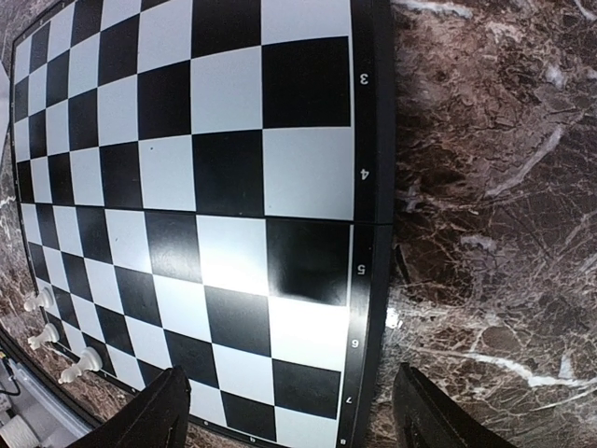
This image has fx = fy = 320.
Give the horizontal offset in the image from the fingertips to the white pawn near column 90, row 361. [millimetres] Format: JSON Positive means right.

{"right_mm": -145}

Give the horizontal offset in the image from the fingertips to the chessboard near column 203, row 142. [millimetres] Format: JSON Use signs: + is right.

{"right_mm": -35}

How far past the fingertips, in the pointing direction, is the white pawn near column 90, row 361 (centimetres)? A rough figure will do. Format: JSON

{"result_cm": 6}

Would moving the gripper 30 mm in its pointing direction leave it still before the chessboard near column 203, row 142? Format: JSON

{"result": true}

